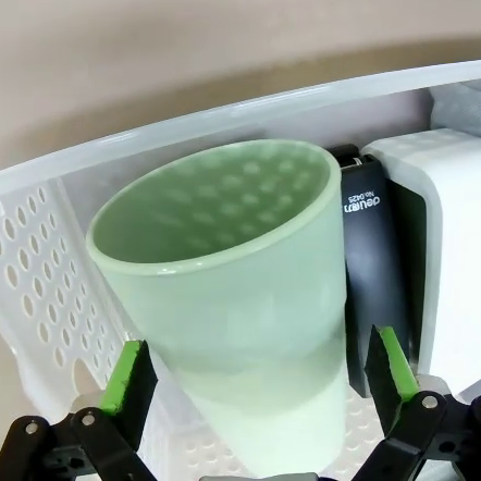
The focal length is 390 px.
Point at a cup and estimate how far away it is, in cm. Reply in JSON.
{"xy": [221, 213], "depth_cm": 13.7}
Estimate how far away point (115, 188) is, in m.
0.172
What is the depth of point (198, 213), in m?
0.137
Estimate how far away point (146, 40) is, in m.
0.152
